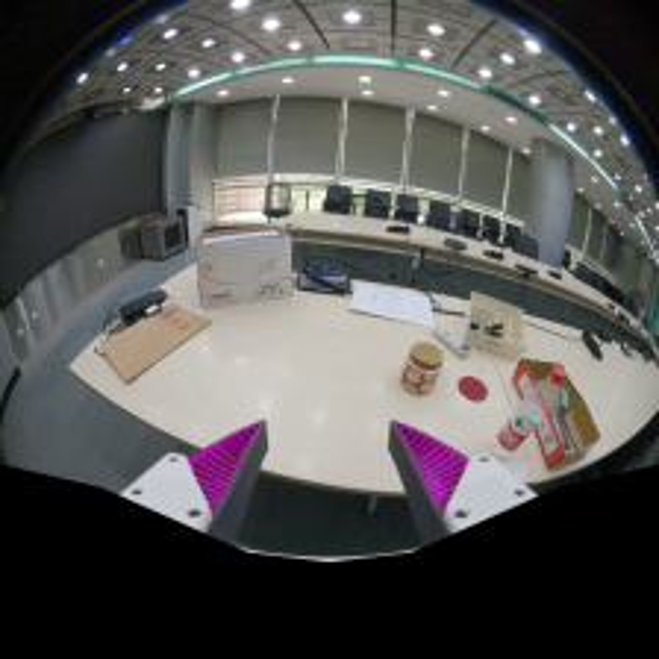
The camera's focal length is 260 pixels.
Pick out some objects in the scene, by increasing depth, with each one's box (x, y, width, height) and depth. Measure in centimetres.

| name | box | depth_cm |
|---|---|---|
| clear plastic bottle | [494, 400, 50, 59] | 34.2 |
| brown paper envelope | [106, 309, 106, 73] | 57.8 |
| black electronic device | [121, 288, 47, 36] | 70.9 |
| white power strip | [432, 327, 39, 32] | 72.8 |
| white cardboard box | [197, 224, 97, 85] | 75.2 |
| beige box | [465, 291, 59, 68] | 76.2 |
| white paper sheet | [350, 279, 85, 48] | 91.6 |
| black office chair | [512, 235, 26, 24] | 276.7 |
| black office chair | [365, 188, 26, 30] | 427.2 |
| black office chair | [324, 185, 29, 30] | 438.9 |
| black office chair | [482, 215, 21, 29] | 444.1 |
| black office chair | [394, 194, 24, 30] | 446.3 |
| black office chair | [459, 209, 21, 29] | 451.1 |

